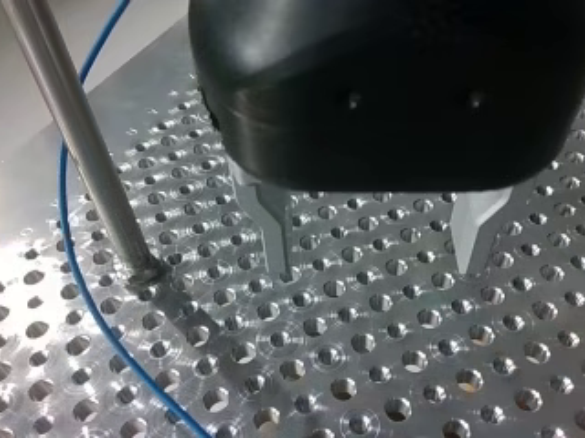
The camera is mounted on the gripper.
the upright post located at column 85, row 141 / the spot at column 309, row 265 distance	9.9 cm
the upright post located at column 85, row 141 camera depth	19.0 cm
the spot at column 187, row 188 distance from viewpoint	27.8 cm
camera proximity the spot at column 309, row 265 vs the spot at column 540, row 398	the spot at column 540, row 398
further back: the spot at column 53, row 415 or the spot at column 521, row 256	the spot at column 521, row 256
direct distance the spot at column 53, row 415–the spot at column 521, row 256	18.9 cm
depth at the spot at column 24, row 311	23.2 cm
